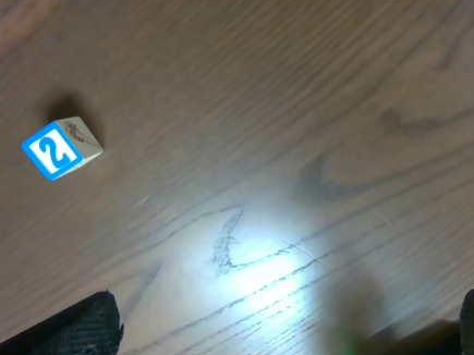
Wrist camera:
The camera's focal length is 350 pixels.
Estimate how far from the lens the block is. (in inches) A rough figure will do. Just the number. 9
0.73 in of clearance, enough for the block? True or false? False.
